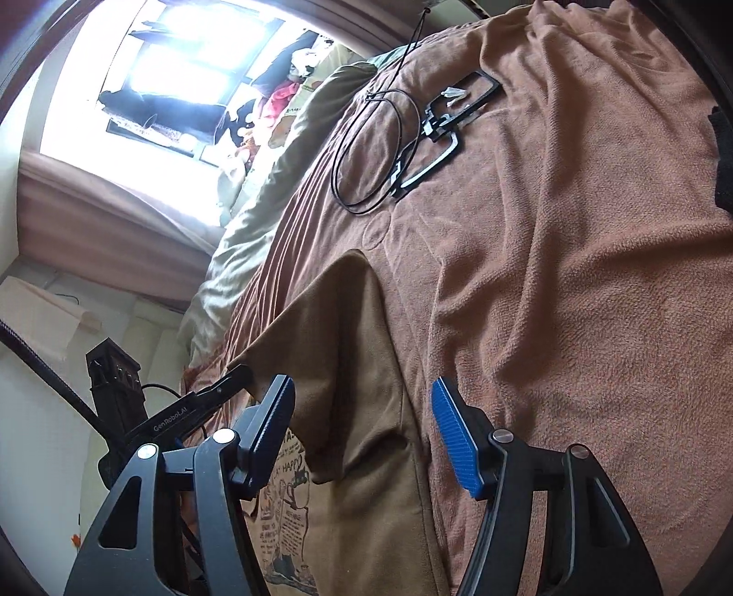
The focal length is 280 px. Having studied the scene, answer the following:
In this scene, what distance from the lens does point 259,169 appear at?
47.26 inches

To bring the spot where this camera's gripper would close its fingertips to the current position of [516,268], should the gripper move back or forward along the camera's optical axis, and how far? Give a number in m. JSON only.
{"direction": "forward", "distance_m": 0.033}

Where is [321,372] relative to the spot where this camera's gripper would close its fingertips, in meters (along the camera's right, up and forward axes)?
(-0.037, -0.018, 0.113)

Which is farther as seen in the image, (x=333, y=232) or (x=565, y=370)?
(x=333, y=232)

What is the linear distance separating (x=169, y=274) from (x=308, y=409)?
63.28 inches

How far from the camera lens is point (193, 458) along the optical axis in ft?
0.216

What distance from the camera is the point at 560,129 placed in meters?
0.141

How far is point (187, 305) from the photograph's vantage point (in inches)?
61.14

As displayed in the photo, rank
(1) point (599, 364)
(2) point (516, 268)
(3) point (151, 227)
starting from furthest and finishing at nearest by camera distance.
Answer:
(3) point (151, 227), (2) point (516, 268), (1) point (599, 364)

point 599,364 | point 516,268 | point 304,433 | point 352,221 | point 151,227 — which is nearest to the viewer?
point 599,364

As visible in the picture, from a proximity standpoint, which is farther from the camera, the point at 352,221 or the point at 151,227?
the point at 151,227

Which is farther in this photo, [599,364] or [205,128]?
[205,128]

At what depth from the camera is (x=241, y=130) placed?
150.3 cm

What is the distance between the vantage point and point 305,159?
2.383 feet

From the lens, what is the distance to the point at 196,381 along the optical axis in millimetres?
996

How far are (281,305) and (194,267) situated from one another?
4.083 ft

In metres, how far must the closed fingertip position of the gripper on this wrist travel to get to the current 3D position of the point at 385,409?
0.083

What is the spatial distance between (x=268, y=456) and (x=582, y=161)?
0.780ft

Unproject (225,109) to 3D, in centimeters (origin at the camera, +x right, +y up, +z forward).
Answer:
(-81.0, 116.5, 123.5)

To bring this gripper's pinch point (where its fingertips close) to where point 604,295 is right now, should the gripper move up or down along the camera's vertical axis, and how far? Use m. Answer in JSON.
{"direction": "up", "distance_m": 0.044}

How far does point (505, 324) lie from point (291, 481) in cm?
27.5

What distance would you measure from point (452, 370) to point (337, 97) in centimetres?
77.0

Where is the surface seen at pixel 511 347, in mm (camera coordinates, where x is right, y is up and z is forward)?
(83, -22, 146)

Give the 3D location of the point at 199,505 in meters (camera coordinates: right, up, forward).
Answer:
(-0.039, -0.047, 0.048)

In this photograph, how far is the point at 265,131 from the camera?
1.240 m

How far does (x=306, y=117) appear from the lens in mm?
668

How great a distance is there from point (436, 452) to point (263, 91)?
5.351 feet
